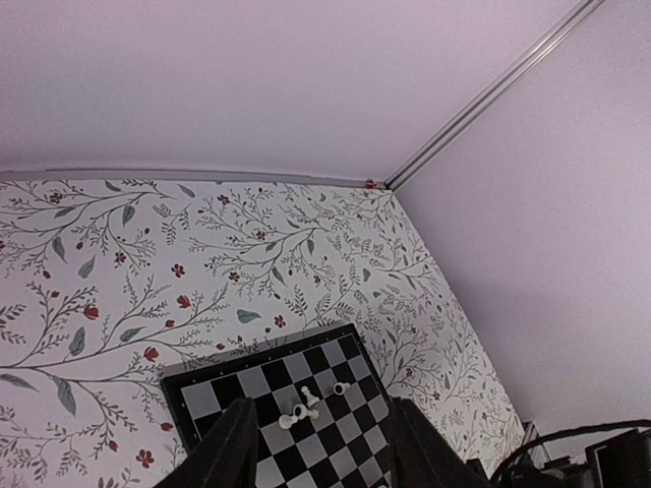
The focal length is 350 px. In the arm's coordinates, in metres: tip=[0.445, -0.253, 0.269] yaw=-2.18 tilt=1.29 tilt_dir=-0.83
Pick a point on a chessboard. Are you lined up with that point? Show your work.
Chessboard: pixel (338, 449)
Spot straight below the gripper: (150, 457)
Offset right in the image ≈ 0.203 m
Offset up in the image ≈ 0.041 m
Image right, in the arm's axes = (cos(yaw), sin(yaw)) = (cos(-2.18), sin(-2.18)) = (-0.572, -0.820)
Image up, in the arm's axes = (-sin(yaw), cos(yaw)) = (0.820, -0.572)
Move = offset right * image right + offset up * image up = 0.203 * (-0.572, -0.820) + 0.041 * (0.820, -0.572) = (-0.082, -0.190) m
Goal = tip + move = (0.445, -0.253) + (-0.082, -0.190) = (0.363, -0.443) m
Length of the move = sqrt((-0.082)^2 + (-0.190)^2) = 0.207 m
Lined up (within 0.02 m)? 0.207 >= 0.02, so no
